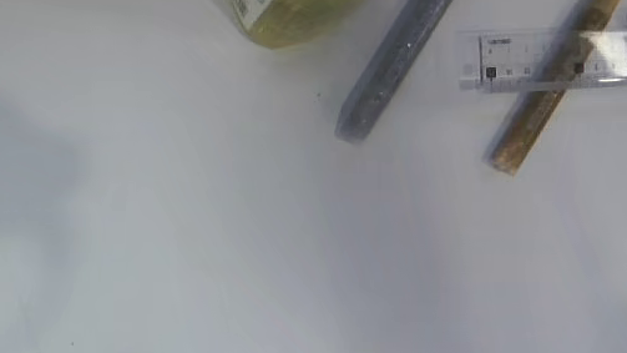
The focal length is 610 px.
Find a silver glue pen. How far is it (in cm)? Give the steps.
Location: (380, 80)
Endpoints: (386, 38), (416, 56)
Apparent span = sqrt((416 - 386)^2 + (56 - 38)^2) = 35 px
Physical span: about 1.8 cm
Distance from the camera = focal length * physical span / apparent span = 610 * 1.8 / 35 = 31.4 cm
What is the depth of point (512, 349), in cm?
34.0
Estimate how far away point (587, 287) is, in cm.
34.6
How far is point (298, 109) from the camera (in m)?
0.313
